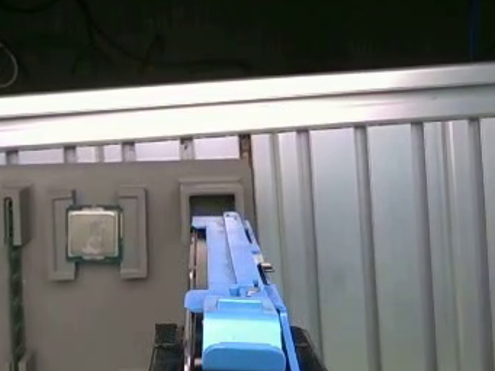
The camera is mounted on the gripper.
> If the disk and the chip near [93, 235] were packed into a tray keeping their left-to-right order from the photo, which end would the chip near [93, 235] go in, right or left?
Left
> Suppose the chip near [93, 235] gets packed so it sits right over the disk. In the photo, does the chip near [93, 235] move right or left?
Right
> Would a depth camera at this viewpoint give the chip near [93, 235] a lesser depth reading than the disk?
No
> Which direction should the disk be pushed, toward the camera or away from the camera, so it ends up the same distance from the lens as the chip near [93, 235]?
Away from the camera
